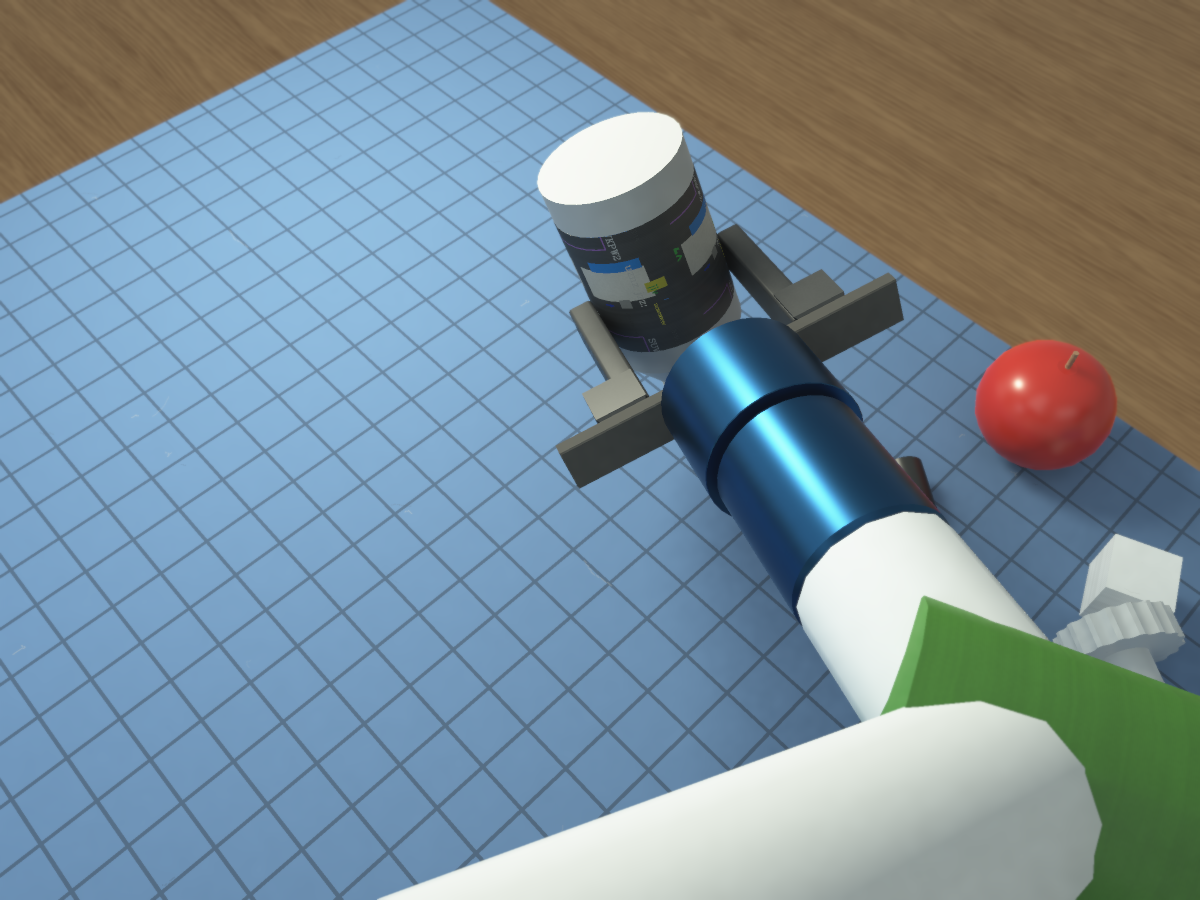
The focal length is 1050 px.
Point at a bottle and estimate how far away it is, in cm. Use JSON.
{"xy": [640, 236], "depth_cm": 38.6}
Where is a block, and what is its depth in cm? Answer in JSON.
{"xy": [1130, 576], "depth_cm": 44.8}
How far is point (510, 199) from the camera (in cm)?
61.3
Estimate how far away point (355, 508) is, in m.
0.493
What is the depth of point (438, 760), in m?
0.427
